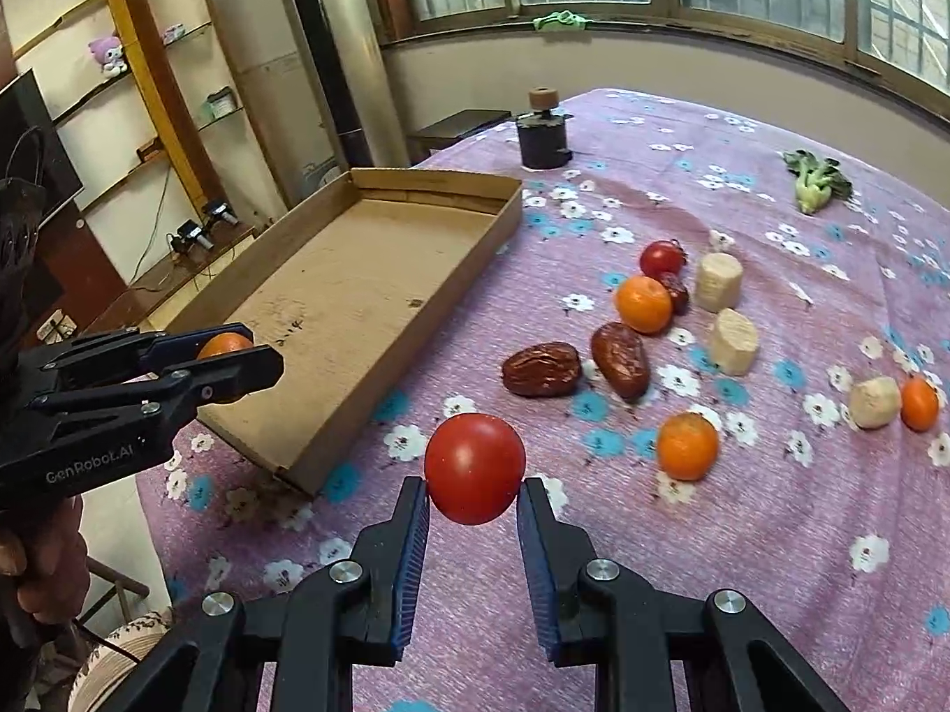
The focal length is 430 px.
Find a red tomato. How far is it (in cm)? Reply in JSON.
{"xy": [476, 454], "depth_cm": 11.3}
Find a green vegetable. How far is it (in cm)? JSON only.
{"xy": [809, 190], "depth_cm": 31.6}
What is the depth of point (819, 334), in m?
0.22
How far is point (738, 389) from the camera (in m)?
0.22
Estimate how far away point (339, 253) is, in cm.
37.6
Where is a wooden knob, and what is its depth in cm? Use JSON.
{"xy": [545, 98], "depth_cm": 39.6}
